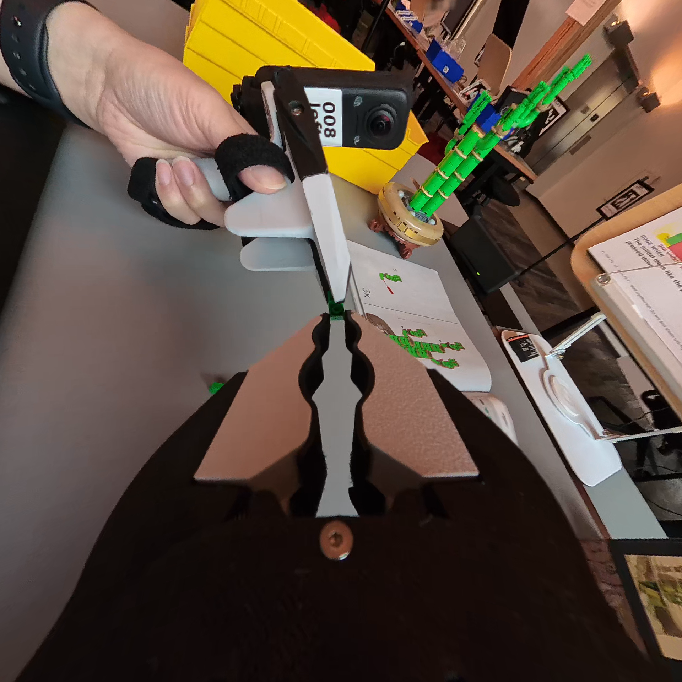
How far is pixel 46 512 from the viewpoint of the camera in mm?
123

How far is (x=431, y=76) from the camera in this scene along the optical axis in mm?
2390

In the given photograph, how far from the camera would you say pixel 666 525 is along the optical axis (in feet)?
4.323

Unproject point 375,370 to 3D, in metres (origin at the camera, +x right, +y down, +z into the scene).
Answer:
(0.011, 0.010, 0.096)

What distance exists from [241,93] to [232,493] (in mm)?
261

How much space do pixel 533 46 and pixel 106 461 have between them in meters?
7.153

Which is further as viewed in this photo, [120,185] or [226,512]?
[120,185]

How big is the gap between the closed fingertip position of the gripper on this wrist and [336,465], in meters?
0.112

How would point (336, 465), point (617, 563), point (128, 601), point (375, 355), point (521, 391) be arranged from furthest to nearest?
point (521, 391)
point (617, 563)
point (336, 465)
point (375, 355)
point (128, 601)

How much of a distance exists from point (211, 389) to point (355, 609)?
0.163 metres

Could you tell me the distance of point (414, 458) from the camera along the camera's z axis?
6.8cm

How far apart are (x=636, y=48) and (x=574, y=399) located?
284.74 inches

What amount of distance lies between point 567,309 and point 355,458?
4.294 meters

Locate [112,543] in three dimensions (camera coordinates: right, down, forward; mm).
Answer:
(-43, 38, 53)

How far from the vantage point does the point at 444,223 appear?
56.6 centimetres

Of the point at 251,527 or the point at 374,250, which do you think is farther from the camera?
the point at 374,250

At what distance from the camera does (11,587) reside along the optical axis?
10.9cm

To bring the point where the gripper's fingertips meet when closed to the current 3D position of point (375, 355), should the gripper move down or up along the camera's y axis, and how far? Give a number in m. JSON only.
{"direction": "down", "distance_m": 0.018}

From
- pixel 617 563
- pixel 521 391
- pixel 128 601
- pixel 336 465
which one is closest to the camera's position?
pixel 128 601

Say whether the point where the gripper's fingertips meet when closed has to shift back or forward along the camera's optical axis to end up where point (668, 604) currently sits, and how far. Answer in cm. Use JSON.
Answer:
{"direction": "forward", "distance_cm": 7.7}

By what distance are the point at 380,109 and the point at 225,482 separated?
0.246 metres

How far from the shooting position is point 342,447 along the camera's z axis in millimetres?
211

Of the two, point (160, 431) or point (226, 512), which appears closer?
point (226, 512)

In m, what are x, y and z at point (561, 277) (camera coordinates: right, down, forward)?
(3.221, -0.925, 4.175)

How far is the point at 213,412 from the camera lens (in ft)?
0.264

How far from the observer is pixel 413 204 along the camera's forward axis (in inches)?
14.56

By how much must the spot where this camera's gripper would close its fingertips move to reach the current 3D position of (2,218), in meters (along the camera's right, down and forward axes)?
(-0.183, -0.054, 0.003)
